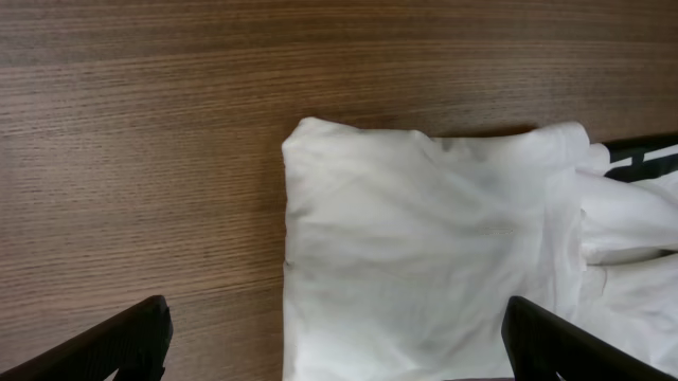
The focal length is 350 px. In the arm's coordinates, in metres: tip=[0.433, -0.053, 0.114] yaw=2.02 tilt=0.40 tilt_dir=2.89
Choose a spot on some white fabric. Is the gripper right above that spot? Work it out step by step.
White fabric: at (434, 220)
Spot straight below the gripper: (287, 216)
Gap right in the picture ≈ 0.099 m
Gap up in the picture ≈ -0.008 m
Picture right, in the arm's axes = (cos(yaw), sin(yaw)) = (cos(2.02), sin(2.02)) = (-0.434, 0.901)
Picture up, in the arm's axes = (-sin(yaw), cos(yaw)) = (-0.901, -0.434)
Move = gap right × picture right + gap up × picture up = 0.099 × (-0.434, 0.901) + (-0.008) × (-0.901, -0.434) = (-0.036, 0.093) m
Target = tip + move = (0.433, -0.053) + (-0.036, 0.093) = (0.397, 0.040) m
Length of the move = √((-0.036)² + 0.093²) = 0.100 m
Lined up (within 0.02 m)? 0.100 ≥ 0.02, so no
